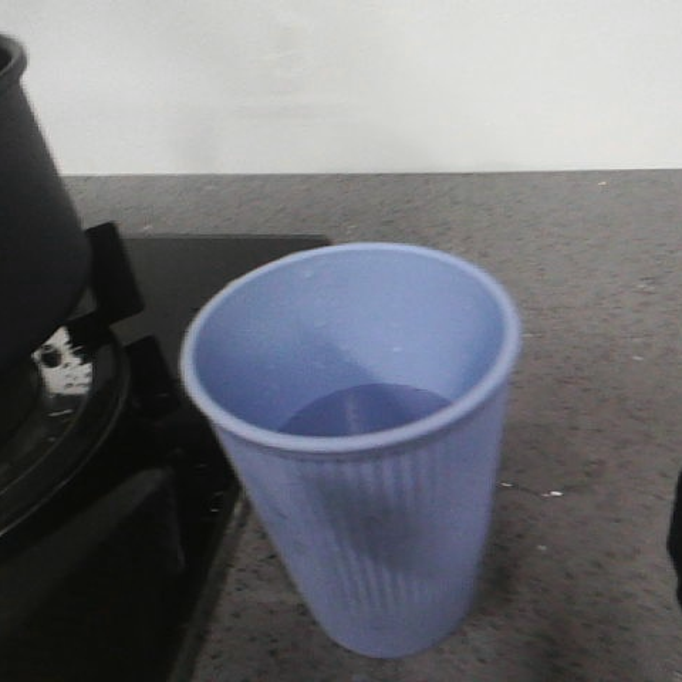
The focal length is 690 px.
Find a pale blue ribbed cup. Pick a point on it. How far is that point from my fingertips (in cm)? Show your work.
Where the fingertips would meet: pixel (437, 515), depth: about 11.7 cm
Pale blue ribbed cup: pixel (375, 517), depth: about 16.0 cm
Ahead = object depth - fingertip depth = 16.0 - 11.7 = 4.3 cm
Right of the fingertips: about -1.4 cm
Down from the fingertips: about 1.2 cm
Distance = sqrt(ahead^2 + right^2 + down^2) = sqrt(4.3^2 + (-1.4)^2 + 1.2^2) = 4.7 cm
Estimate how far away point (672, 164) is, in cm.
49.4
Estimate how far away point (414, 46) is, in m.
0.456
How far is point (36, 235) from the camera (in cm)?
23.5
